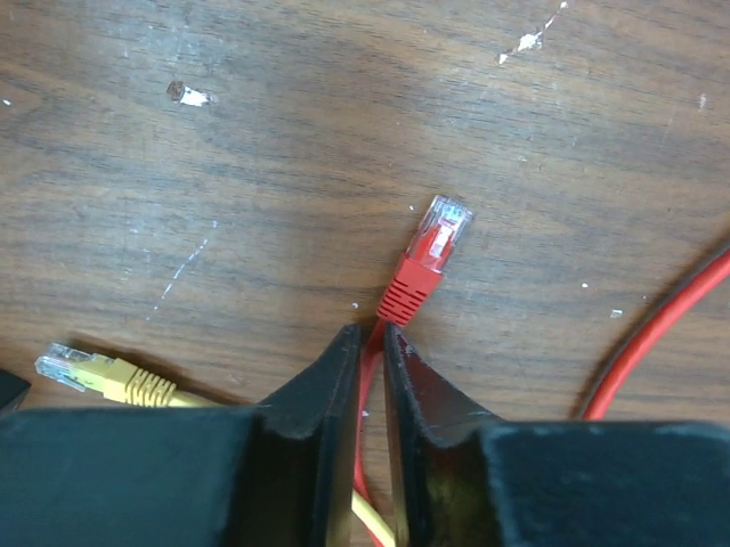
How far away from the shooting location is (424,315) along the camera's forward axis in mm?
154

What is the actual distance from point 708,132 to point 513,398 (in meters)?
0.11

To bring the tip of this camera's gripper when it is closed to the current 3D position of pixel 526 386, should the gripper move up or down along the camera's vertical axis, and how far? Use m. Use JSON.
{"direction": "down", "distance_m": 0.021}

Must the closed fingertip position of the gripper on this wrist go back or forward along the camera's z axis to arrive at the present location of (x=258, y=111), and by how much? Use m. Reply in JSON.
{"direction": "back", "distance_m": 0.020}

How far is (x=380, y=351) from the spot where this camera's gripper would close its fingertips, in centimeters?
0.9

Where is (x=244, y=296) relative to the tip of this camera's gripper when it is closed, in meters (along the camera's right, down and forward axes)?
(-0.042, -0.012, 0.001)

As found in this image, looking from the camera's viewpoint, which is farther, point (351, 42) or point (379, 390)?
point (379, 390)

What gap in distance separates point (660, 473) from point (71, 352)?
0.17 metres

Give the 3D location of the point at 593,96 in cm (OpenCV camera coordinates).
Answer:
(6.4, -5.4, 12.9)

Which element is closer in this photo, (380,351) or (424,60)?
(424,60)

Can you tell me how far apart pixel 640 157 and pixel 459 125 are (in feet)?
0.19

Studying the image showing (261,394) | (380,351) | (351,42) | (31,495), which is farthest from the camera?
(380,351)

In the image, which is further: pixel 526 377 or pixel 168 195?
pixel 526 377

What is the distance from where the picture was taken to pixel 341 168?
136 millimetres

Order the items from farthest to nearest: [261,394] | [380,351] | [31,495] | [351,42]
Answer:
[380,351], [351,42], [261,394], [31,495]

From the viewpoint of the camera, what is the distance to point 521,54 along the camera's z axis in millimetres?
125

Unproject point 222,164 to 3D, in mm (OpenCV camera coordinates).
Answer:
(-46, -35, 135)

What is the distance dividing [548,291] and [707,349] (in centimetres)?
6.6

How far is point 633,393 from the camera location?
6.57 inches

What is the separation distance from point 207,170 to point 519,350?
0.12 meters

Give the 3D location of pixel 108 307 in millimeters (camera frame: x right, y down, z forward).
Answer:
(-90, 9, 151)

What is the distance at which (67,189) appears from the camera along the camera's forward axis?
137 mm

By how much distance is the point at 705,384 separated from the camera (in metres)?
0.17

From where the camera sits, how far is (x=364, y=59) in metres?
0.12

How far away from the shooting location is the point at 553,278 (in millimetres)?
150

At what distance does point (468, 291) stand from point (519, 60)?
71 mm

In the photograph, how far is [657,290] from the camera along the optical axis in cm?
15.2
